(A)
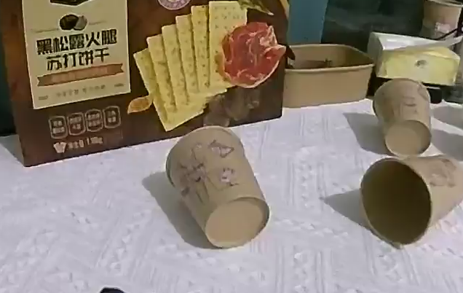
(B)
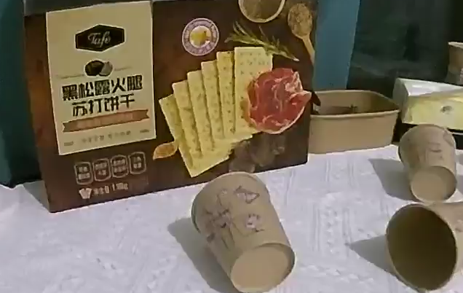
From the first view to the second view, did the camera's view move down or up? up
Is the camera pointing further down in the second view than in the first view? no
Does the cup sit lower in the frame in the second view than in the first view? yes
